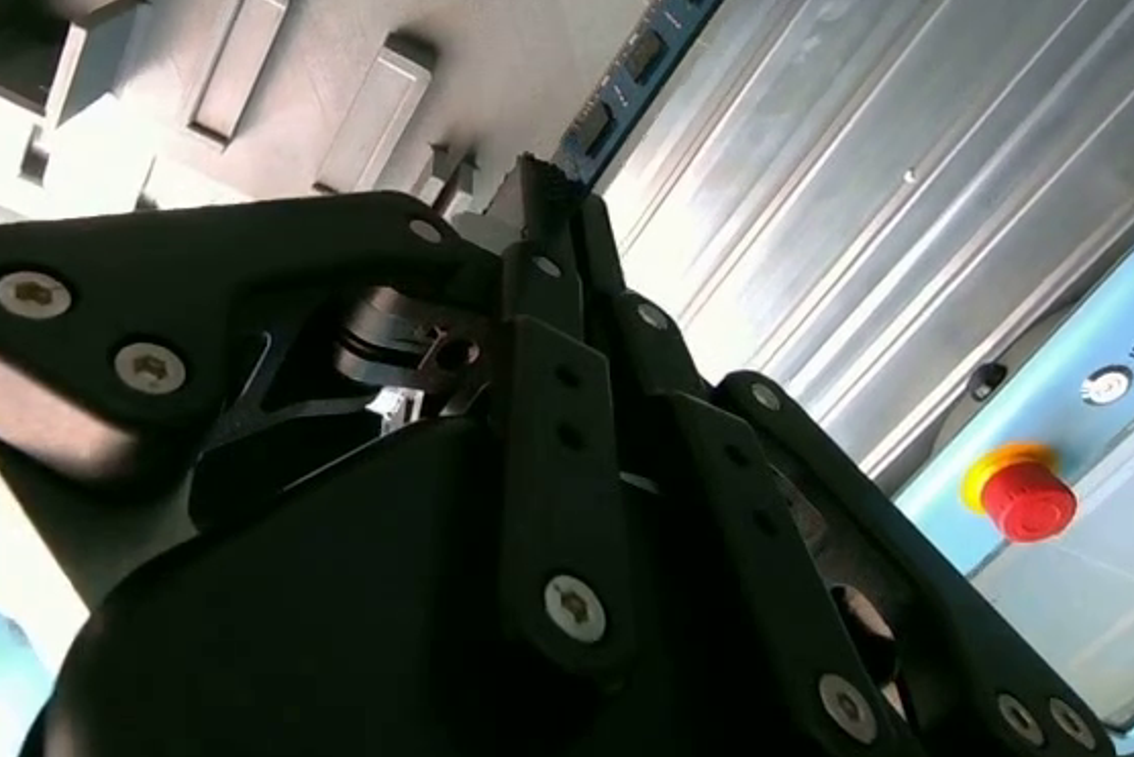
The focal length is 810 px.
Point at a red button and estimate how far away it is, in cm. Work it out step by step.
Position in the image: (1028, 500)
Edge pixels: (1001, 529), (1054, 476)
Size in pixels = √((1054 - 1001)² + (529 - 476)²) = 75 px
Actual size ≈ 2.7 cm
Depth = focal length · actual size / size in pixels = 810 · 2.7 / 75 = 29.2 cm
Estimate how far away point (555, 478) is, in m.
0.080
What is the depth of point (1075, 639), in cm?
36.6
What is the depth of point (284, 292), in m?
0.096
